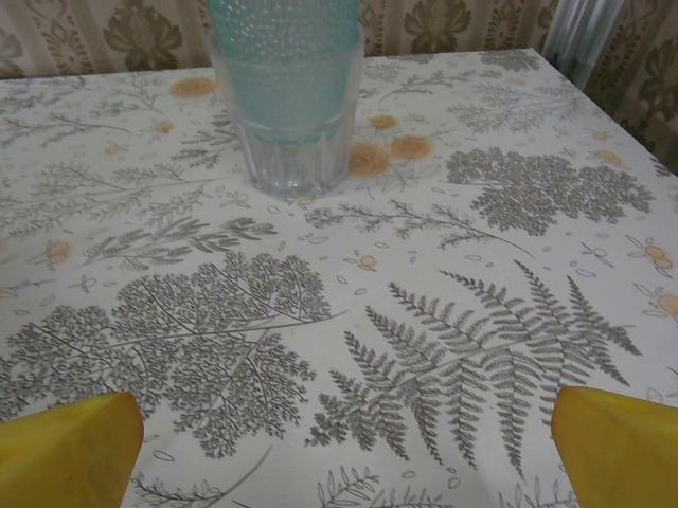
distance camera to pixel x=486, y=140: 31 centimeters
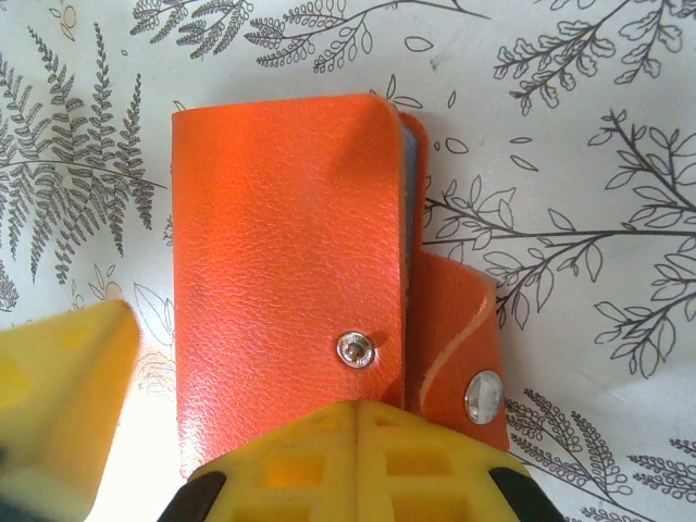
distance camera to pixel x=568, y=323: 8 centimeters
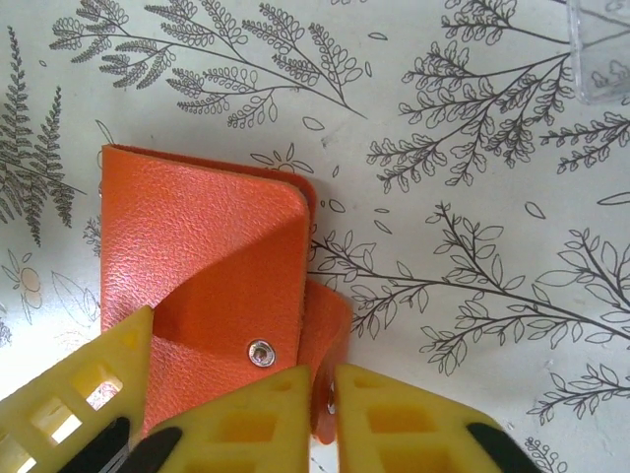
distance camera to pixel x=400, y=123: 10 centimeters
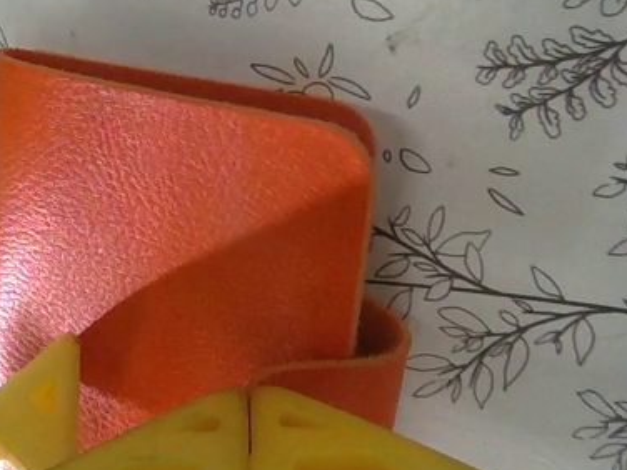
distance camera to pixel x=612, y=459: 10 centimeters
